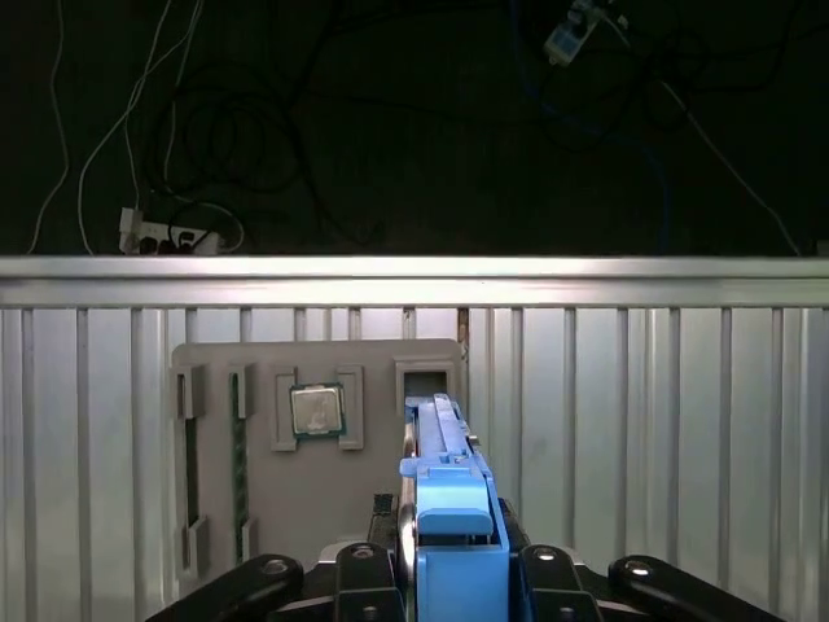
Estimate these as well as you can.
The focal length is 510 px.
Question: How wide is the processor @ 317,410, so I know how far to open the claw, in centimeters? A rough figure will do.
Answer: 4cm.

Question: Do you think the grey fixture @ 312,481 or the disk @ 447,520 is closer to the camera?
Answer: The disk.

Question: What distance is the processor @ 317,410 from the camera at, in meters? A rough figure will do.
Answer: 0.36m.

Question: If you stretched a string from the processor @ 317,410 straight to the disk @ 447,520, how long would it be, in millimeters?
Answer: 251mm.

